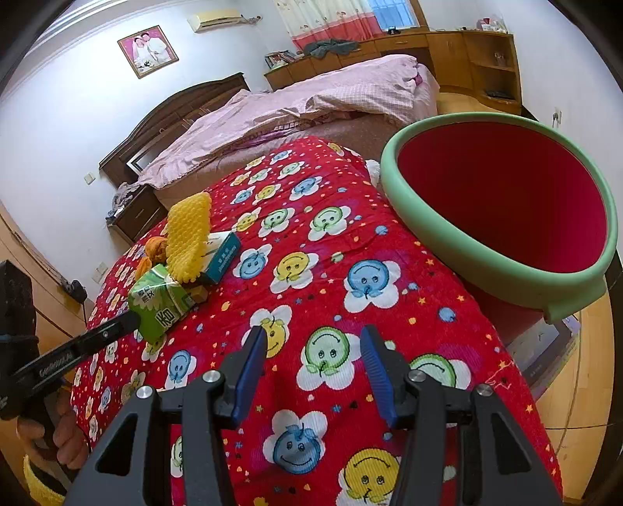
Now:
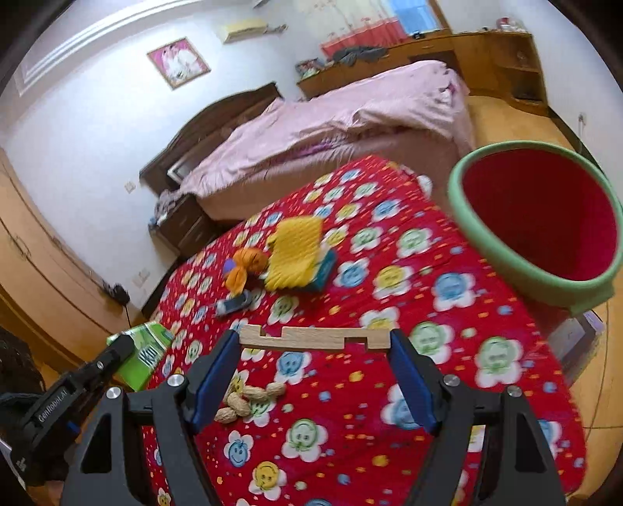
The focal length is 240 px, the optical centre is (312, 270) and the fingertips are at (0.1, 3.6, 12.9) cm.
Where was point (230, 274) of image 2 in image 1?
[139, 265]
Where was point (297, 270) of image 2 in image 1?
[185, 260]
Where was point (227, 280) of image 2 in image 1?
[137, 271]
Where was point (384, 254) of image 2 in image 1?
[291, 238]
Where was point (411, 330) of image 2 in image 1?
[306, 338]
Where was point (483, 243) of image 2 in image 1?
[421, 222]
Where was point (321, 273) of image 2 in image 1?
[215, 263]
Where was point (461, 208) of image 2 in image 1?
[394, 180]
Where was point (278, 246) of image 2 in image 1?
[171, 234]
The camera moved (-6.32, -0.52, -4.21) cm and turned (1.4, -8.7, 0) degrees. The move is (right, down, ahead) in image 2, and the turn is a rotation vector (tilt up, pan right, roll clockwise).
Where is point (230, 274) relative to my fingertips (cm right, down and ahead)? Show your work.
Match in image 1: (139, 265)
Lens distortion: too large to triangulate
Depth ≈ 30.3 cm
Right of the camera ≈ -10.8 cm
Down from the camera ≈ 0.5 cm
Offset = (right, down, depth) - fingertips = (-10.8, 0.5, 30.3) - (0.1, 3.6, 12.9) = (-10.9, -3.1, 17.4) cm
Between the fingers? no
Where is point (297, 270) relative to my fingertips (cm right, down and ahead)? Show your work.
Match in image 1: (185, 260)
Lens distortion: too large to triangulate
Depth ≈ 24.1 cm
Right of the camera = (x - centre x) * depth / focal length = (297 - 312) * 24.1 / 240 = -1.5 cm
Down from the camera = (y - centre y) * depth / focal length = (270 - 270) * 24.1 / 240 = 0.0 cm
Offset = (right, down, depth) - fingertips = (-1.5, 0.0, 24.1) - (0.1, 3.6, 12.9) = (-1.6, -3.6, 11.2) cm
Between the fingers? no
